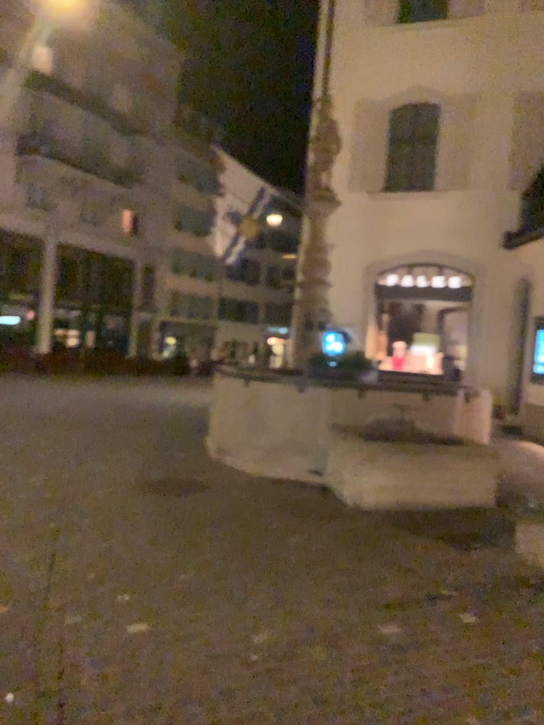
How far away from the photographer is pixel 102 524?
472cm

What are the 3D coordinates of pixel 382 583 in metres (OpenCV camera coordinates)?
(0.72, 1.47, 3.93)

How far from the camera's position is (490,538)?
4.90 metres

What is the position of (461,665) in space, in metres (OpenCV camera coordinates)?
(0.94, 1.52, 3.00)

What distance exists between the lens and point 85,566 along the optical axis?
157 inches

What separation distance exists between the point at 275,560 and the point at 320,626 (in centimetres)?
95

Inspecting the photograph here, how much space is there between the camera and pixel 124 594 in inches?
142

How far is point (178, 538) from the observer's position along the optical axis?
458cm

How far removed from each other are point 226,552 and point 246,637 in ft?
3.97

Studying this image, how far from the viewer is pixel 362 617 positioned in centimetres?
344

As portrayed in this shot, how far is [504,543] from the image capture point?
188 inches

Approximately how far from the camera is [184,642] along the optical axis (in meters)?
3.09

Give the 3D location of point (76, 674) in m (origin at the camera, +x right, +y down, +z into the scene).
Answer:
(-0.89, 1.46, 2.80)

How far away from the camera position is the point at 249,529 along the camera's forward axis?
4.84 m
